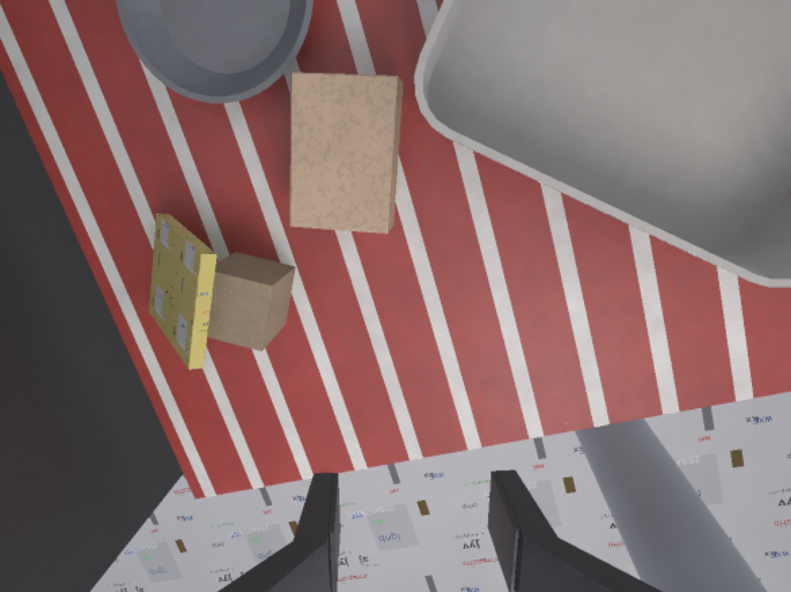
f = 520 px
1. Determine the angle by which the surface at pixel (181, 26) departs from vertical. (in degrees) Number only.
90
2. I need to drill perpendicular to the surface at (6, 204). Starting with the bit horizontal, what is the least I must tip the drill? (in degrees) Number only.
0
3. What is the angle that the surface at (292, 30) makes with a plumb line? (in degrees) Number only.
42
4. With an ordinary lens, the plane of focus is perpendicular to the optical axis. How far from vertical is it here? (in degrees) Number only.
73
